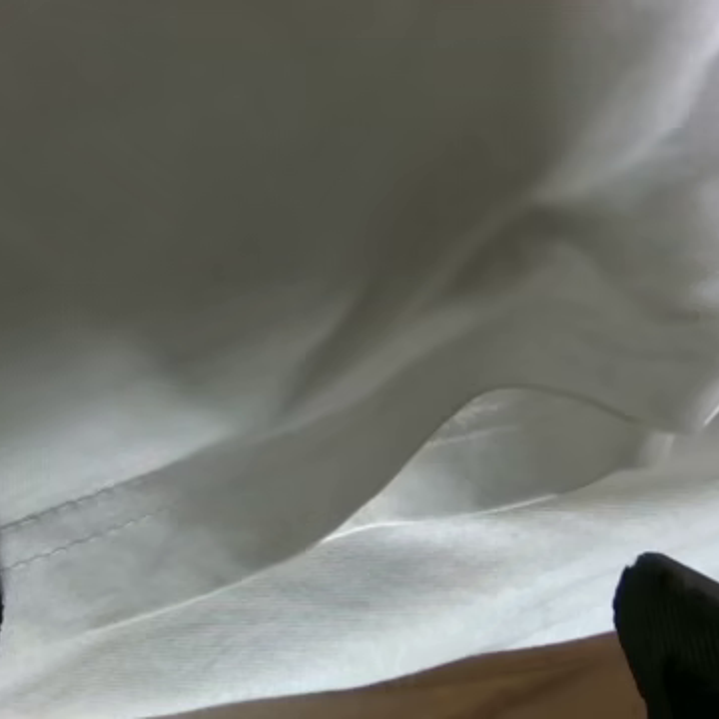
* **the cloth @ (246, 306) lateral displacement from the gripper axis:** left 1 centimetre
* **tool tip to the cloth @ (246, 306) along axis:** 3 centimetres
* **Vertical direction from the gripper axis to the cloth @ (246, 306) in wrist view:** up
